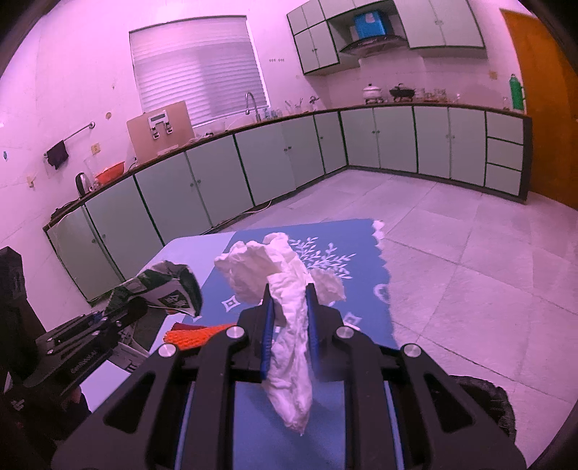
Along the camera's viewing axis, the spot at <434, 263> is 95cm out.
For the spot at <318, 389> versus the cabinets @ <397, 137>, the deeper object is the cabinets @ <397, 137>.
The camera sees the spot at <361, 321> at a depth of 25cm.
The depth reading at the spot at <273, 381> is 8cm.
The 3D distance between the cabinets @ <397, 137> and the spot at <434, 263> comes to 148cm.
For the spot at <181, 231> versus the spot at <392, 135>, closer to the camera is the spot at <181, 231>.
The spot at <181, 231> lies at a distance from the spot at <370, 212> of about 145cm.
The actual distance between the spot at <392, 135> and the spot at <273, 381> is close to 235cm.
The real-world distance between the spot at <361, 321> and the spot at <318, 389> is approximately 10cm.
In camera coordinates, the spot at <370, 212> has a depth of 154cm.
